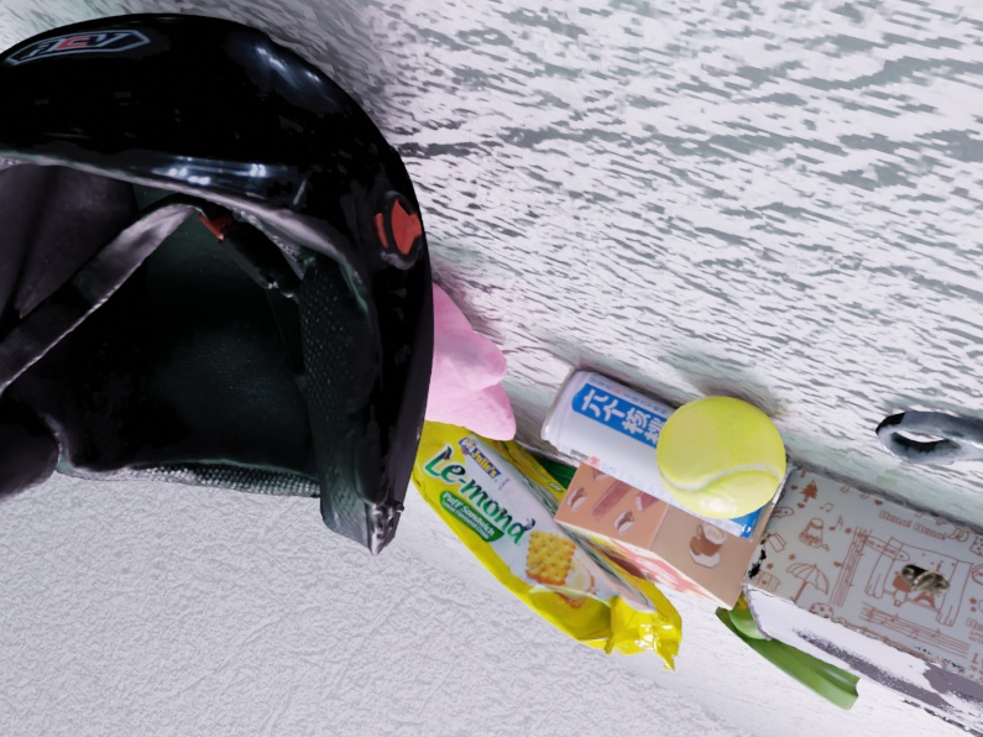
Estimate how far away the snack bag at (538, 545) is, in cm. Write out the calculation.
Edges: (437, 422), (668, 668)
Physical size ≈ 26.0 cm
Apparent size = √((668 − 437)² + (668 − 422)²) = 337 px
Focal length ≈ 1130 px
Distance from the camera = focal length × physical size ÷ apparent size = 1130 × 26.0 ÷ 337 = 87.2 cm
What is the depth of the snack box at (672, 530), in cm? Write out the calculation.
Edges: (560, 502), (749, 569)
Physical size ≈ 13.6 cm
Apparent size = √((749 − 560)² + (569 − 502)²) = 201 px
Distance from the camera = focal length × physical size ÷ apparent size = 1130 × 13.6 ÷ 201 = 76.5 cm
